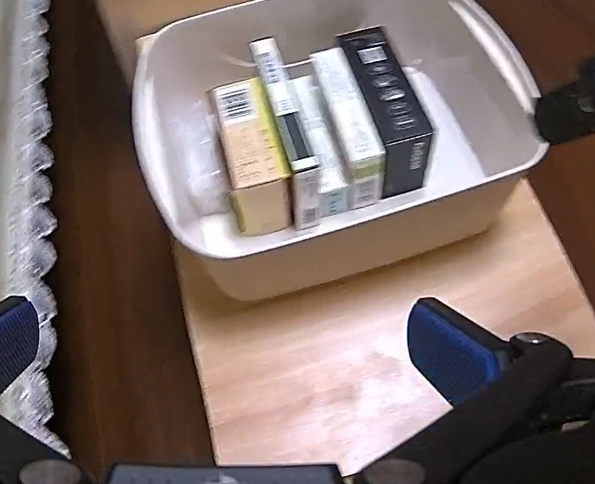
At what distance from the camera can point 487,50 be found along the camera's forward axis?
0.468 metres

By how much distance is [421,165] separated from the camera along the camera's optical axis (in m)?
0.490

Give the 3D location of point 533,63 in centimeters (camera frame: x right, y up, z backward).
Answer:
(39.2, 27.7, -88.3)

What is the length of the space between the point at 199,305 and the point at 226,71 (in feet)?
0.699

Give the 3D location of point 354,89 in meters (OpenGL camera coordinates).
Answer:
(0.049, 0.125, -0.481)

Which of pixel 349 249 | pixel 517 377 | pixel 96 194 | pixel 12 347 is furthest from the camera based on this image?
pixel 96 194

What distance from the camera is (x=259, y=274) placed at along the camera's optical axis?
0.428m

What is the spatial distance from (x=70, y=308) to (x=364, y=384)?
0.418 metres

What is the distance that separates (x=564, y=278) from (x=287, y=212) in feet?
0.814

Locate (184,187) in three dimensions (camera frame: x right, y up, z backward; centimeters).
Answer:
(-8.8, 4.3, -45.6)

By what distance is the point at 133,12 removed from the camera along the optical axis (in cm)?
61.8

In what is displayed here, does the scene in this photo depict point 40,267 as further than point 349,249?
Yes

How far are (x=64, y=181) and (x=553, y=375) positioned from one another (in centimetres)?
81.5

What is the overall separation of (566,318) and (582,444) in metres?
0.439

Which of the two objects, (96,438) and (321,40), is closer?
(321,40)

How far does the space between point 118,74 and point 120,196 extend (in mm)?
253

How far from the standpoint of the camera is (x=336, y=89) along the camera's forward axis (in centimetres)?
48.6

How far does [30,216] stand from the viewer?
1.825ft

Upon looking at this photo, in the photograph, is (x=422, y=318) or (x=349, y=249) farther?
(x=349, y=249)

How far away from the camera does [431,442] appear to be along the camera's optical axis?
0.073m

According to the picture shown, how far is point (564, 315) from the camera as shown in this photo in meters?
0.462

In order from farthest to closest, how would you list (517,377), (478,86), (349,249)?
1. (478,86)
2. (349,249)
3. (517,377)

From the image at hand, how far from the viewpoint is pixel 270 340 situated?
0.470 metres
